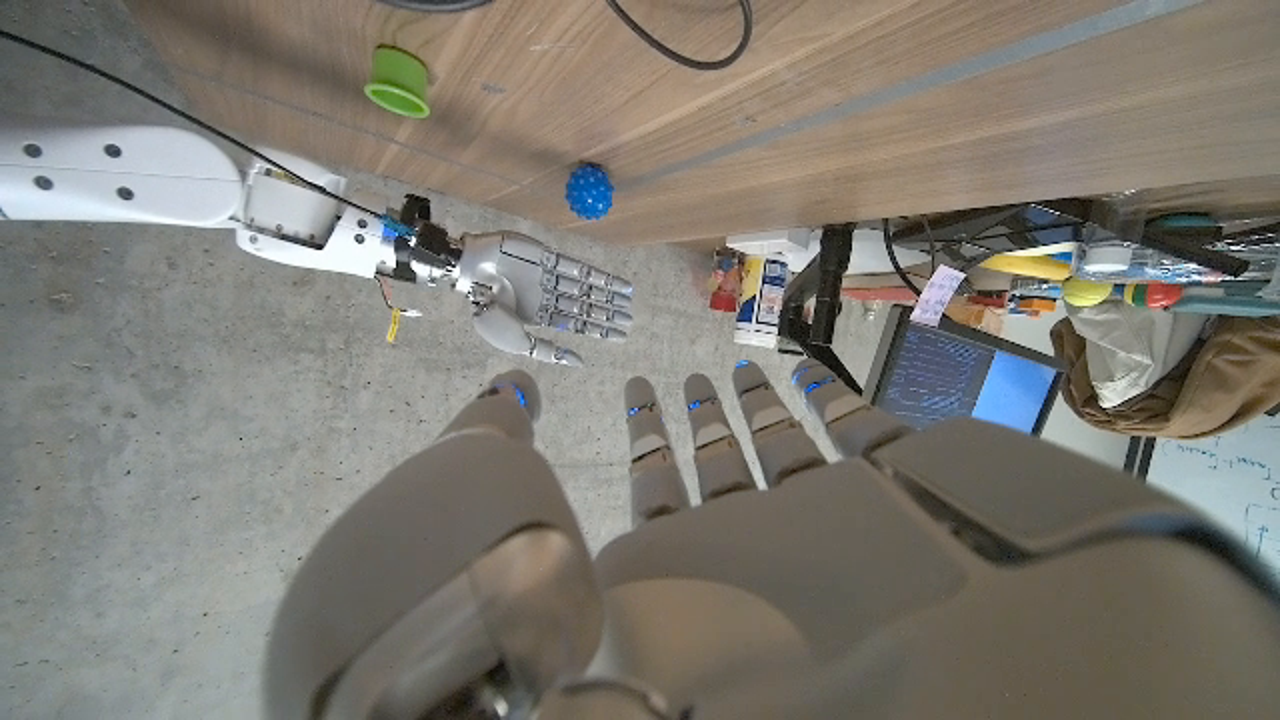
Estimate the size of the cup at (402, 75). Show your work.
True size: about 5.1 cm
Opposite edges: (393, 112), (408, 52)
Size in pixels = sqrt((408 - 393)^2 + (112 - 52)^2) = 62 px
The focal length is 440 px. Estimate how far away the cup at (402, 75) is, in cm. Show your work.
Distance from the camera = focal length * true size / size in pixels = 440 * 5.1 / 62 = 36.2 cm
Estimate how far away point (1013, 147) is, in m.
0.364
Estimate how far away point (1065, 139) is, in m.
0.341
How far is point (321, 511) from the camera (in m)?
0.800
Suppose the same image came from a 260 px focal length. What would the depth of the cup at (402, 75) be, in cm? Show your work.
Distance from the camera = focal length * true size / size in pixels = 260 * 5.1 / 62 = 21.4 cm
